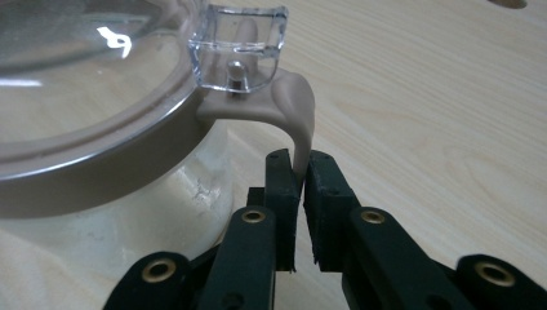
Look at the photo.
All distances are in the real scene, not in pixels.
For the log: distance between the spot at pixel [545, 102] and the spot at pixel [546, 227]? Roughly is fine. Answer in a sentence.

They're about 116 millimeters apart.

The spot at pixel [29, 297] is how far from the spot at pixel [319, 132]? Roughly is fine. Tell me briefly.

Close to 163 millimeters.

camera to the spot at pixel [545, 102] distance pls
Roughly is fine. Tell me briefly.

214 millimeters, roughly.

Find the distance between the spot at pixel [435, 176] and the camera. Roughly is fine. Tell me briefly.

Around 167 millimeters.

